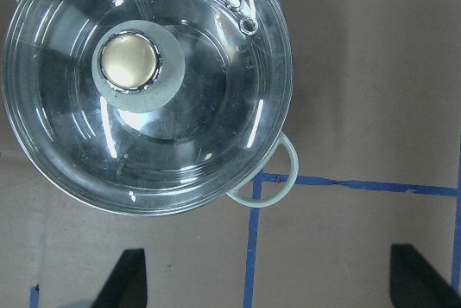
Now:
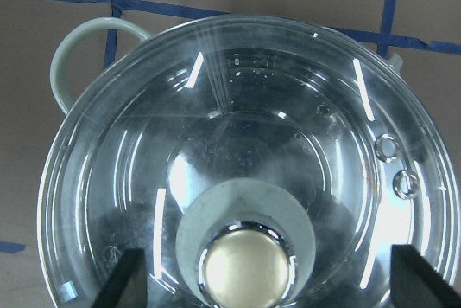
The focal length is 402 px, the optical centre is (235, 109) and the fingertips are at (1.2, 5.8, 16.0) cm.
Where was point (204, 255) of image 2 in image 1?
[103, 50]
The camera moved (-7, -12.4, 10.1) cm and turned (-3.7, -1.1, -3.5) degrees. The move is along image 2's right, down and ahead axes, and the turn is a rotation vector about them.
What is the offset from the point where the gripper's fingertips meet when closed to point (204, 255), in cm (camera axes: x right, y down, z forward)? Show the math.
Match in image 1: (103, 50)
Lens distortion: small
Corrected for the turn = (103, 50) rotated by (3.7, 1.1, 3.5) degrees = (115, 16)
Parallax in y = 16 - 255 = -239 px
Pixels from centre = 16 - 109 = -93 px
Depth = (focal length * move down - pixels from centre * move ahead) / parallax = (402 * (-12.4) - (-93) * 10.1) / (-239) = (-4984.8 - (-939.3)) / (-239) = -4045.5 / (-239) = 16.9 cm
Right of the camera = (x - centre x) * depth / focal length = (204 - 235) * 16.9 / 402 = -1.3 cm
Down from the camera = (y - centre y) * depth / focal length = (255 - 109) * 16.9 / 402 = 6.1 cm
Offset = (right, down, depth) - fingertips = (-1.3, 6.1, 16.9) - (1.2, 5.8, 16.0) = (-2.5, 0.3, 0.9) cm
Between the fingers? maybe
